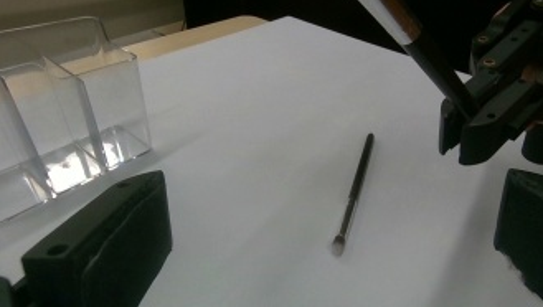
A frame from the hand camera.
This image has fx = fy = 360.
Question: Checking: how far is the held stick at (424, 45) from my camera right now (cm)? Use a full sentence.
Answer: The scene depth at the held stick at (424, 45) is 9.8 cm.

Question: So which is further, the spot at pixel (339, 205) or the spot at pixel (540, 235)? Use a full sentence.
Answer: Depth comparison of the spot at pixel (339, 205) and the spot at pixel (540, 235): the farther is the spot at pixel (339, 205).

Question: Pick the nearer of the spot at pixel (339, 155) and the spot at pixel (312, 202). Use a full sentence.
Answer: Out of the spot at pixel (339, 155) and the spot at pixel (312, 202), closest to the camera is the spot at pixel (312, 202).

